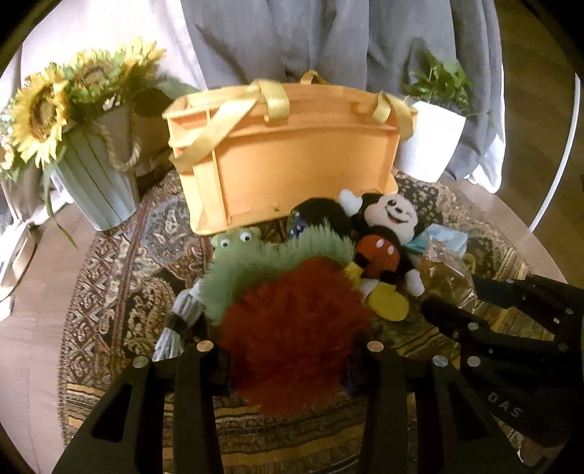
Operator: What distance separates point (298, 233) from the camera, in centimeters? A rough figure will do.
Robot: 19
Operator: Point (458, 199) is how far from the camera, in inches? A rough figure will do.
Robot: 13
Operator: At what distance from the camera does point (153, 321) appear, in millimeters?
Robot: 171
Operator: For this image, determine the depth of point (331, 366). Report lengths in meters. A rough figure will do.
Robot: 0.08
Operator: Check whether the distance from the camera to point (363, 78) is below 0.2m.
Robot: No.
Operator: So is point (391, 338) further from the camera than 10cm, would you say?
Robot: Yes.
